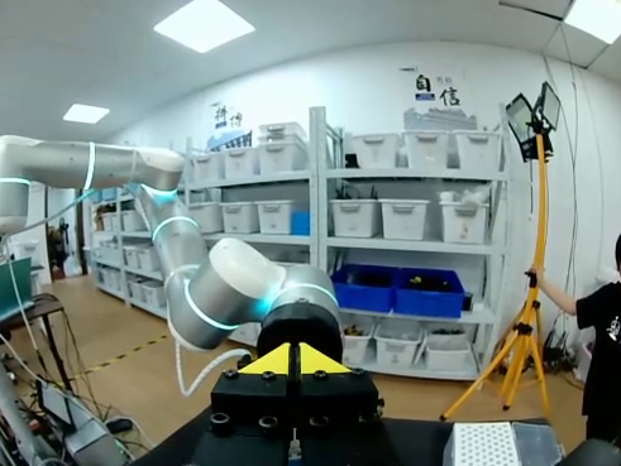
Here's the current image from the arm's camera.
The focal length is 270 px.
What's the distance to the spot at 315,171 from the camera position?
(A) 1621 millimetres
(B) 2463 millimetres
A
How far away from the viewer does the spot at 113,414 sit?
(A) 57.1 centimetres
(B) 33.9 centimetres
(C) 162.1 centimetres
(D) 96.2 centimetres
D
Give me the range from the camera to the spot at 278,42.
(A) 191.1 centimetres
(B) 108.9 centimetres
A
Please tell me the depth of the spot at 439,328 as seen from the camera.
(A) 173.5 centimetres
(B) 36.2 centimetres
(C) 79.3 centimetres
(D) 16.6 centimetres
A
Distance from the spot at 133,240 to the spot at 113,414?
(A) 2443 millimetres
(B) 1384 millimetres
A
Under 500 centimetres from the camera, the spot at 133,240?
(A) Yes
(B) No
A
